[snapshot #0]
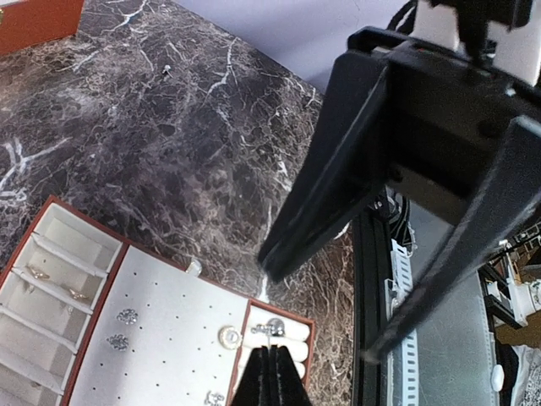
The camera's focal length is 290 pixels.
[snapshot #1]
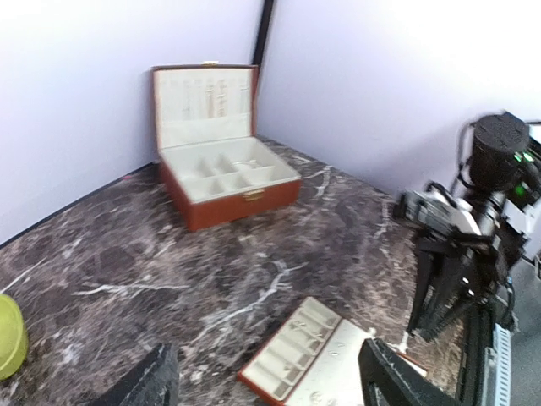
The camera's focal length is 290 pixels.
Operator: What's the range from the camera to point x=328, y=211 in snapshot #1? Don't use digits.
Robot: fifty-nine centimetres
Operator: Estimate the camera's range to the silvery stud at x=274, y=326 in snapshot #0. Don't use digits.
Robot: nineteen centimetres
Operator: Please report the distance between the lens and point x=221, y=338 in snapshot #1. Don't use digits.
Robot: thirty-four centimetres
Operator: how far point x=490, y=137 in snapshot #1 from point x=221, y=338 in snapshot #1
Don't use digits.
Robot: thirty-seven centimetres
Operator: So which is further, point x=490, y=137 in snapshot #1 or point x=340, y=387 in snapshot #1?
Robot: point x=340, y=387 in snapshot #1
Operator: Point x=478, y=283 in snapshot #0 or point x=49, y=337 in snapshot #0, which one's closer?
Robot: point x=49, y=337 in snapshot #0
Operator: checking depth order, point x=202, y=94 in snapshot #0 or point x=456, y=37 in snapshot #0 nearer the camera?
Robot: point x=456, y=37 in snapshot #0
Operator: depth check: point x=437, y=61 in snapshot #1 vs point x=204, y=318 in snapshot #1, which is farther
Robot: point x=437, y=61 in snapshot #1
